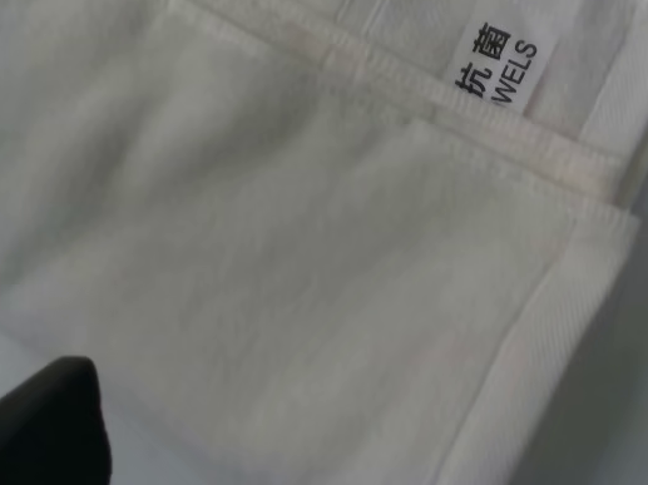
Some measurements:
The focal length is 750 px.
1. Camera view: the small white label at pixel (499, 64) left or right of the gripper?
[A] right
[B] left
[A]
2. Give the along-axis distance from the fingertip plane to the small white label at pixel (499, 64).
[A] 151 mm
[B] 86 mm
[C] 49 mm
[A]
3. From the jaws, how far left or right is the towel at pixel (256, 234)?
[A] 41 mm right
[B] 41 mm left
[B]
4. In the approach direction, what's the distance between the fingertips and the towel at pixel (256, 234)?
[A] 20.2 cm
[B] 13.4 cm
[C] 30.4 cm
[B]
